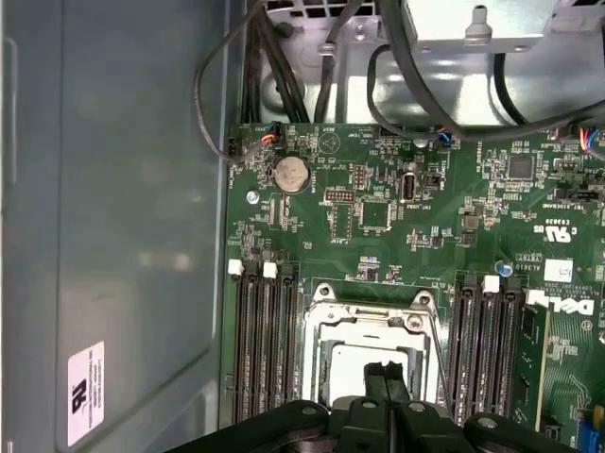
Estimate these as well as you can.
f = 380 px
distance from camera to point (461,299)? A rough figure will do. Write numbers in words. one hundred ninety-nine millimetres
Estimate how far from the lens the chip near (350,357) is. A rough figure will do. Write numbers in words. two hundred eight millimetres
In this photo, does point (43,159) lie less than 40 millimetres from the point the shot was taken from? no
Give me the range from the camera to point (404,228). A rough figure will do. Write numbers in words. two hundred five millimetres
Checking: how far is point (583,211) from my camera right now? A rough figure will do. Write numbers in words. one hundred eighty-eight millimetres
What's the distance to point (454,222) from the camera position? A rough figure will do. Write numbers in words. two hundred millimetres
